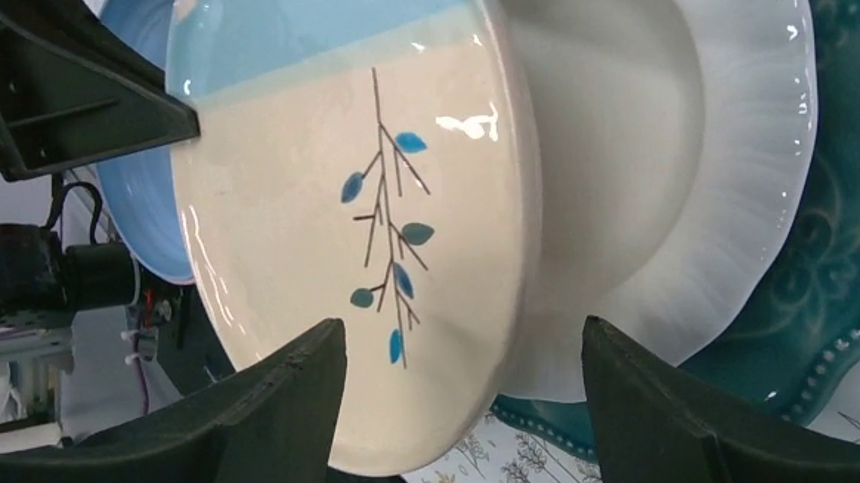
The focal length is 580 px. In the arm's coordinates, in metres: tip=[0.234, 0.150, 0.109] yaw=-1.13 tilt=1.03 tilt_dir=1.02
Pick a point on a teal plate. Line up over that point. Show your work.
Teal plate: pixel (838, 287)
Where the gripper would land: (490, 324)
Offset right in the picture: about 0.070 m
Offset up in the picture: about 0.010 m
Picture right, in the arm's axes = (cos(yaw), sin(yaw)) = (cos(-1.13), sin(-1.13)) = (0.427, -0.904)
Picture up, in the arm's axes = (-sin(yaw), cos(yaw)) = (0.904, 0.427)
Move = offset right * picture right + offset up * picture up = 0.070 * (0.427, -0.904) + 0.010 * (0.904, 0.427) = (0.039, -0.059) m
New position = tip + move = (0.234, 0.150) + (0.039, -0.059) = (0.273, 0.091) m
Length of the move = sqrt(0.039^2 + (-0.059)^2) = 0.071 m
Lined up before the move (within 0.02 m)? 0.071 >= 0.02, so no
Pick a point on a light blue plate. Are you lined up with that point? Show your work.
Light blue plate: pixel (138, 6)
Where the gripper would land: (490, 324)
Offset right in the picture: about -0.329 m
Offset up in the picture: about 0.166 m
Picture right, in the arm's axes = (cos(yaw), sin(yaw)) = (cos(-1.13), sin(-1.13)) = (0.427, -0.904)
Picture up, in the arm's axes = (-sin(yaw), cos(yaw)) = (0.904, 0.427)
Move = offset right * picture right + offset up * picture up = -0.329 * (0.427, -0.904) + 0.166 * (0.904, 0.427) = (0.010, 0.368) m
New position = tip + move = (0.234, 0.150) + (0.010, 0.368) = (0.244, 0.518) m
Length of the move = sqrt(0.010^2 + 0.368^2) = 0.368 m
Lined up (within 0.02 m)? 0.368 >= 0.02, so no
